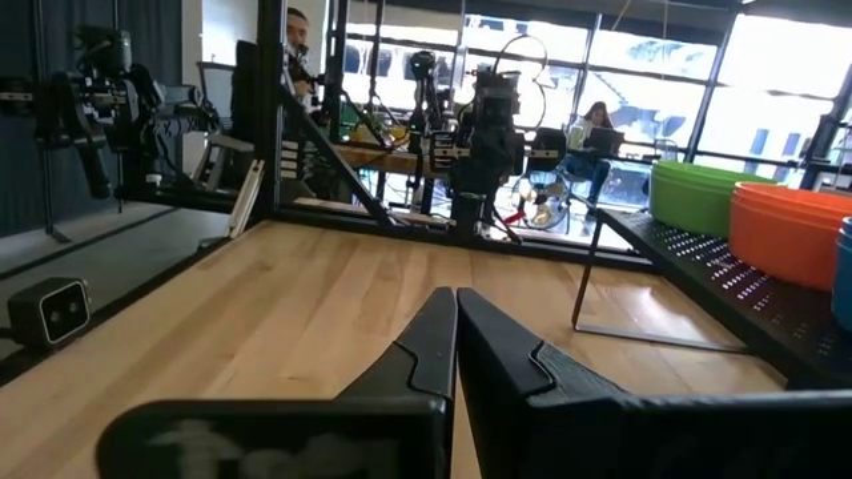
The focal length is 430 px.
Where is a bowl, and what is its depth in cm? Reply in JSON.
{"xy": [786, 245], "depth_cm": 31.0}
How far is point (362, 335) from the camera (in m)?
0.459
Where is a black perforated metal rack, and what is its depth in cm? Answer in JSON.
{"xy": [776, 314], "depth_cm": 25.5}
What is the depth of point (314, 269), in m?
0.605
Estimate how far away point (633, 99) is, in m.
4.409
